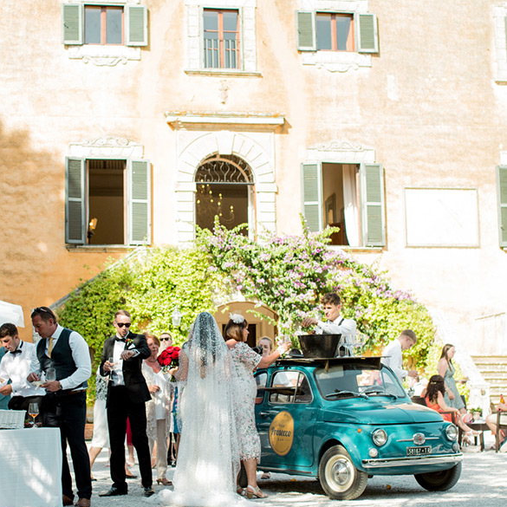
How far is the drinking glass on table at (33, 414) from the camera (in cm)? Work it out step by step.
Edge pixels: (33, 398), (33, 427)
Physical size ≈ 26.6 cm
Size in the image = 427 - 398 = 29 px
Focal length ≈ 920 px
Distance = focal length × physical size / size in the image = 920 × 26.6 / 29 = 843.9 cm
